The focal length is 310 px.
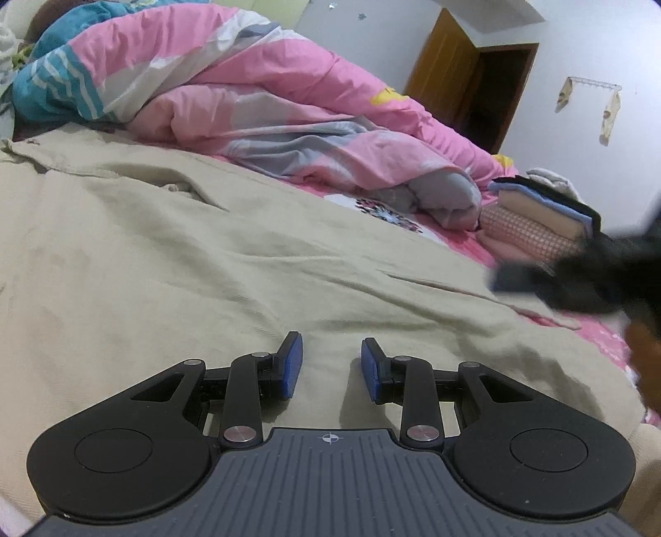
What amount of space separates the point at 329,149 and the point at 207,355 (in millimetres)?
476

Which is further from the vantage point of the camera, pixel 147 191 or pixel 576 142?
pixel 576 142

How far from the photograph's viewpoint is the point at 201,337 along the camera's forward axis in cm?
12.8

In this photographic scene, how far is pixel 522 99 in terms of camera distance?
5.546ft

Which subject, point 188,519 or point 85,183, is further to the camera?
point 85,183

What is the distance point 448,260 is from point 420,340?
0.791 ft

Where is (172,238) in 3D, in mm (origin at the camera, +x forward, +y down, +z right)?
(180, -22, -102)

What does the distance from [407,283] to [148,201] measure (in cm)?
22.1

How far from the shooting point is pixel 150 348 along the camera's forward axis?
10.9 centimetres

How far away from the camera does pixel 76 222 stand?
0.151 m

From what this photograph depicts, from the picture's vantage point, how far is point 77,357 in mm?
86

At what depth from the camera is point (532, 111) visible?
63.46 inches

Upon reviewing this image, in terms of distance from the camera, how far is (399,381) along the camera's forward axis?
0.332 feet

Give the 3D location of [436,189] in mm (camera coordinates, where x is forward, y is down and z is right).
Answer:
(597, -170, 215)

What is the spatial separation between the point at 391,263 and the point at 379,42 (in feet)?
8.532

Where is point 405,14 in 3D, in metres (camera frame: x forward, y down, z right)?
(1.907, -2.198, 0.627)

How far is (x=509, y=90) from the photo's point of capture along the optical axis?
1877mm

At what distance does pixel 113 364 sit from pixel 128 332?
1.9 centimetres

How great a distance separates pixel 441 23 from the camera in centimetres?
171.6

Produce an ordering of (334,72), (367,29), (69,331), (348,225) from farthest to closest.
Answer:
(367,29), (334,72), (348,225), (69,331)

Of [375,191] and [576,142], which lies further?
[576,142]

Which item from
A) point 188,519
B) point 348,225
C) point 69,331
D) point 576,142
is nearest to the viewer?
point 188,519

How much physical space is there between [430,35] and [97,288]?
2.659 meters
